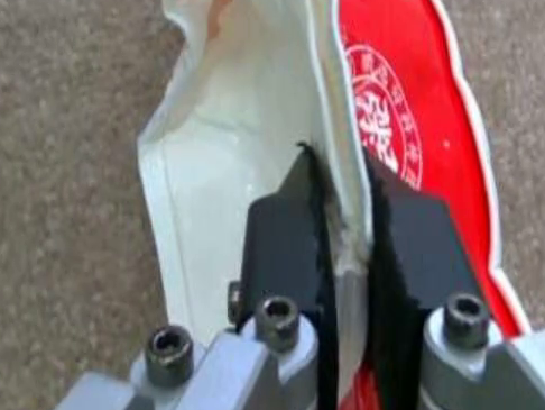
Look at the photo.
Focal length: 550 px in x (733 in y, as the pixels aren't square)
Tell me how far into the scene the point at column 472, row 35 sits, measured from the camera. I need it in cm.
21.6
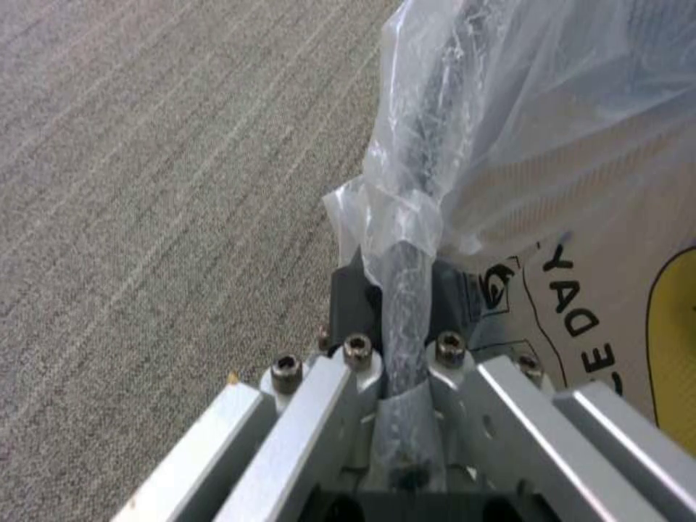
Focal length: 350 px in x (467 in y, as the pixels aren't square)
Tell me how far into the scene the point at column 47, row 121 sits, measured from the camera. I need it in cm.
52.7
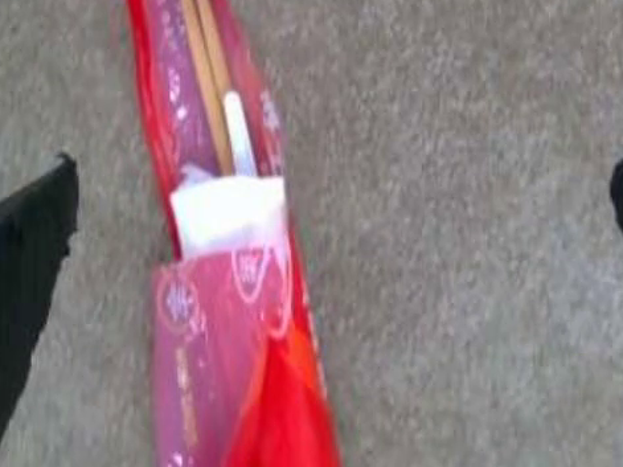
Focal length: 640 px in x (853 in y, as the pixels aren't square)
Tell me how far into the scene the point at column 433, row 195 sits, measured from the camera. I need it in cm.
29.7
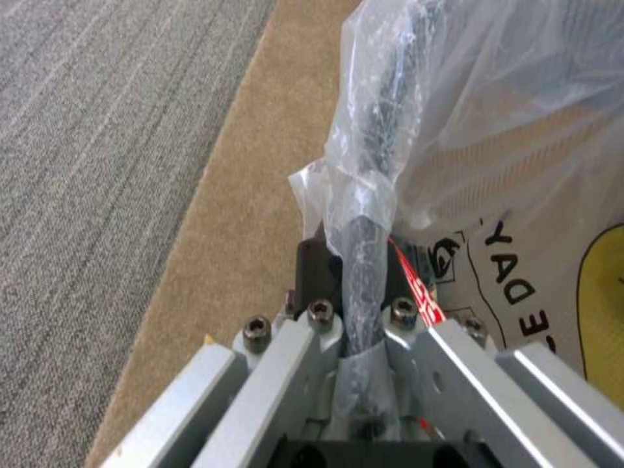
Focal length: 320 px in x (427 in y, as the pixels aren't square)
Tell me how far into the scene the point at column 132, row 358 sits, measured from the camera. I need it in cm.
38.5
